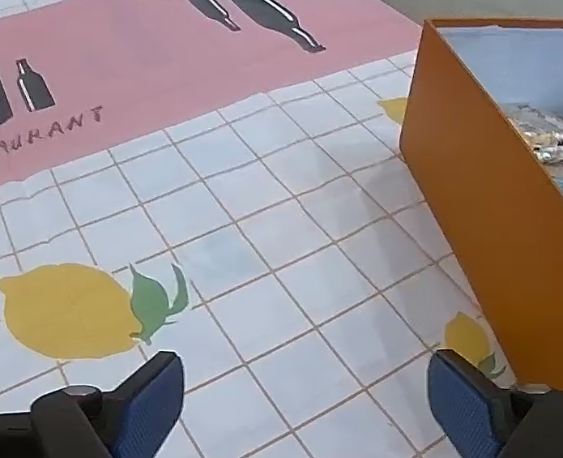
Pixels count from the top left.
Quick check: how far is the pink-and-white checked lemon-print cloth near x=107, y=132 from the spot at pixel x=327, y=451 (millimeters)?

302 mm or so.

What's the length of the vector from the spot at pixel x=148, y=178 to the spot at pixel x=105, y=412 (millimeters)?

~341 mm

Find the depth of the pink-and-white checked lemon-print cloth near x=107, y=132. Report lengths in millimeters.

Close to 466 mm.

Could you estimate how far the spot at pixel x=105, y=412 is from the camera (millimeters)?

Roughly 105 mm.

